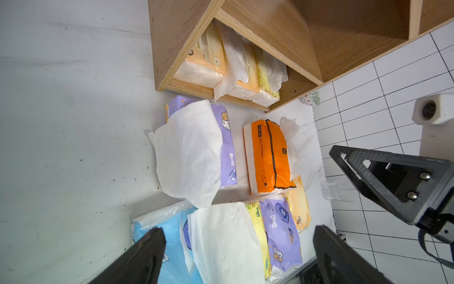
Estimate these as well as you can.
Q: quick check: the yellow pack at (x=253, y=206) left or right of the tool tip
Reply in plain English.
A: For alignment with the yellow pack at (x=253, y=206), the direction of travel is right.
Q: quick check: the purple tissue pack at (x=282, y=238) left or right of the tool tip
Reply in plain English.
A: For alignment with the purple tissue pack at (x=282, y=238), the direction of travel is right.
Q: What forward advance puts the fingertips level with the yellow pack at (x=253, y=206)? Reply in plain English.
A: In the pointing direction, the distance still to close between the jaws and the yellow pack at (x=253, y=206) is 15 centimetres.
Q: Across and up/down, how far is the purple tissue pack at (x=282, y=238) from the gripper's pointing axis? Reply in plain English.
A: The sideways and vertical offset from the gripper's axis to the purple tissue pack at (x=282, y=238) is 10 centimetres to the right and 21 centimetres down.
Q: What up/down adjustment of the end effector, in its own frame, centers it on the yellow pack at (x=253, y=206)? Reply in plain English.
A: For the arm to point straight at the yellow pack at (x=253, y=206), its up/down shift in the gripper frame is 14 centimetres down.
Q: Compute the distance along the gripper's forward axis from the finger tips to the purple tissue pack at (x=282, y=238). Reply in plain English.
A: The approach depth from the fingertips to the purple tissue pack at (x=282, y=238) is about 14 centimetres.
